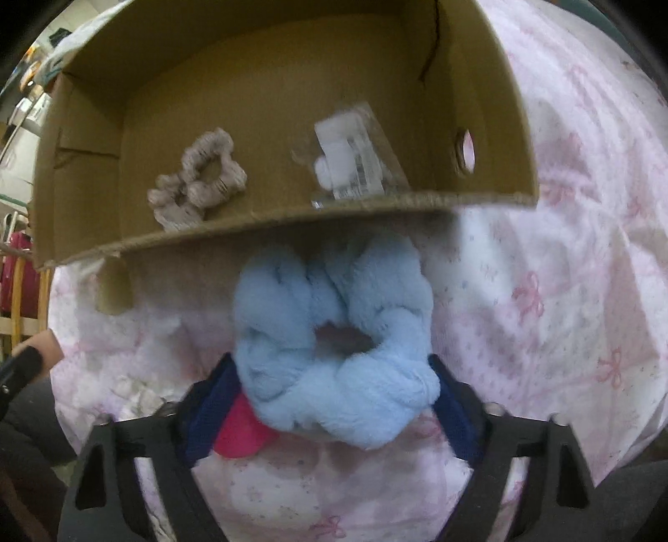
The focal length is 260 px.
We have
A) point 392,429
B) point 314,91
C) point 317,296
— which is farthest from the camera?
point 314,91

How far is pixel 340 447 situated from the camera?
0.119 m

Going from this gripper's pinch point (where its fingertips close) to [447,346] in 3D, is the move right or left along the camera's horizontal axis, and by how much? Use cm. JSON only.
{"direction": "right", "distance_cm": 5.4}

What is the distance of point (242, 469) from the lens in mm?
120

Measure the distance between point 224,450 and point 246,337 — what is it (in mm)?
68

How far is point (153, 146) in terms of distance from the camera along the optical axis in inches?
6.11

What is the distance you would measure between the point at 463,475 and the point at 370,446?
9.4 centimetres

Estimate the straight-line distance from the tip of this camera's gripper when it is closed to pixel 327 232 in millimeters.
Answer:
66

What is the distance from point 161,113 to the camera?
0.147 m

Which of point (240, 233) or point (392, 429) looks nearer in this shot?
point (392, 429)

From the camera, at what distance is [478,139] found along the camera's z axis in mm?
78

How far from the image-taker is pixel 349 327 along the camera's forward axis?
4.29 inches

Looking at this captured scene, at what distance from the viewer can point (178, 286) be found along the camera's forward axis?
0.147 metres

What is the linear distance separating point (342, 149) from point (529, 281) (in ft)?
0.417

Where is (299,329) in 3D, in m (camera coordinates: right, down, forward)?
(-0.012, 0.015, 0.092)

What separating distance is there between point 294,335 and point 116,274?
17.2cm

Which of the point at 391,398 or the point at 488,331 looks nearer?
the point at 391,398

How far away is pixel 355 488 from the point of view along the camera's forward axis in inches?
4.40

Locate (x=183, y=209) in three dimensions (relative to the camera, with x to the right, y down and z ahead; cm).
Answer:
(-10.4, -5.5, 15.2)

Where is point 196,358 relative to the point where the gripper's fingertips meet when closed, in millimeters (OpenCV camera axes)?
(-87, 7, 12)

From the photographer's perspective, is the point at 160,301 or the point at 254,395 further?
the point at 160,301

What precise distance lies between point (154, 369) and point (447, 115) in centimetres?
20.3

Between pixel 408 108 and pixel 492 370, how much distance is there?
0.163 meters

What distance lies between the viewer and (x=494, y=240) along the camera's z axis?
4.48 inches

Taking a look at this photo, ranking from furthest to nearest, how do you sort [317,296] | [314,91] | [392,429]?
[314,91] > [317,296] > [392,429]

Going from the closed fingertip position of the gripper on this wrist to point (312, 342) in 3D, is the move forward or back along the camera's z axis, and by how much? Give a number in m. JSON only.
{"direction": "back", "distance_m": 0.033}

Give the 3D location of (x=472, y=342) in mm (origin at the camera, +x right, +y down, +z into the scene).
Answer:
(68, 26, 109)
